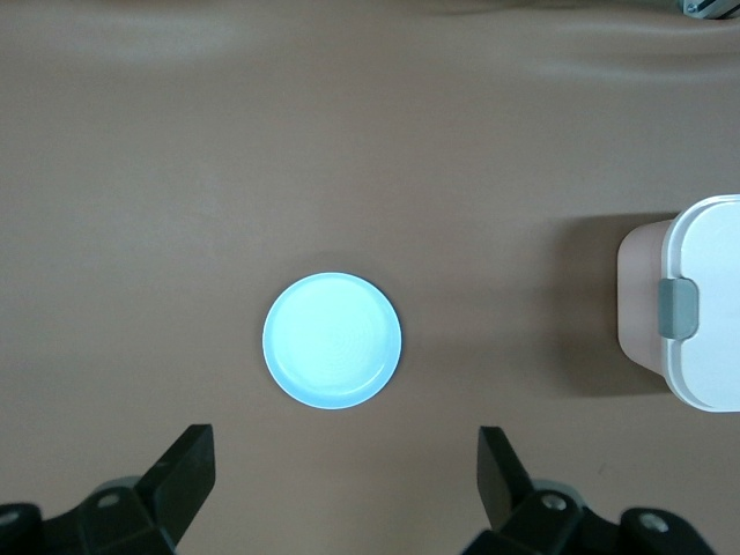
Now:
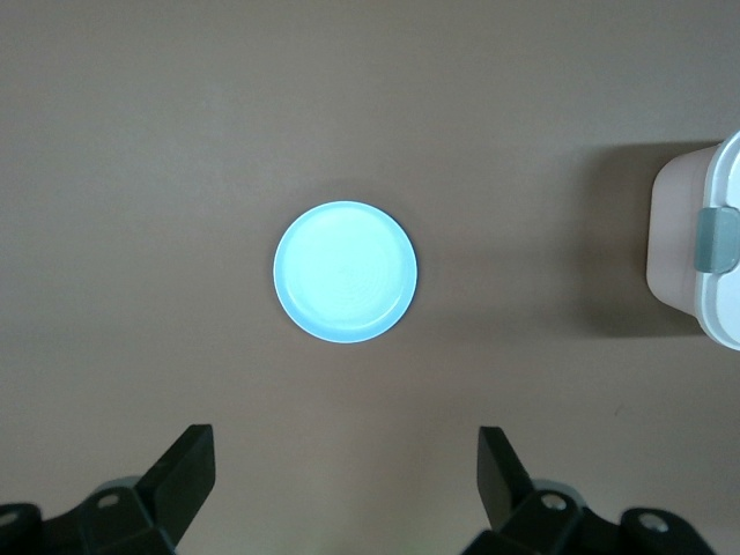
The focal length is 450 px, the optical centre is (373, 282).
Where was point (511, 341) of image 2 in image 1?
[494, 404]
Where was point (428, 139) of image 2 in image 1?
[409, 214]
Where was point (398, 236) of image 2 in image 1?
[382, 304]
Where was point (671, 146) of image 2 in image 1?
[631, 218]
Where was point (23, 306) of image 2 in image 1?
[9, 379]
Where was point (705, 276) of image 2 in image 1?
[669, 342]
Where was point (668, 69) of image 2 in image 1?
[623, 151]
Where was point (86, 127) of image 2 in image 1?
[84, 205]
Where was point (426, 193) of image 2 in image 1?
[408, 263]
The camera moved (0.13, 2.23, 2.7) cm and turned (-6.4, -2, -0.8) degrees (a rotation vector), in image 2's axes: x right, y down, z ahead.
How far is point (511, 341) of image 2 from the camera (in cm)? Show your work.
Match in image 1: (494, 404)
Lens distortion: small
With the camera's turn undone = (494, 404) rotated by (6.4, 2, 0.8) degrees = (507, 354)
Parallax in y = 354 - 341 = 13 px
Pixels from centre = 354 - 282 = 72 px
Depth = (focal length * move down - pixels from centre * move ahead) / parallax = (450 * 2.23 - 72 * 2.7) / 13 = (1003.5 - 194.4) / 13 = 809.1 / 13 = 62.2 cm
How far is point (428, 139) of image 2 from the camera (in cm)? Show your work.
Match in image 1: (409, 214)
Lens distortion: small
With the camera's turn undone = (409, 214) rotated by (6.4, 2, 0.8) degrees = (427, 162)
Parallax in y = 162 - 139 = 23 px
Pixels from centre = 162 - 282 = -120 px
Depth = (focal length * move down - pixels from centre * move ahead) / parallax = (450 * 2.23 - (-120) * 2.7) / 23 = (1003.5 - (-324)) / 23 = 1327.5 / 23 = 57.7 cm
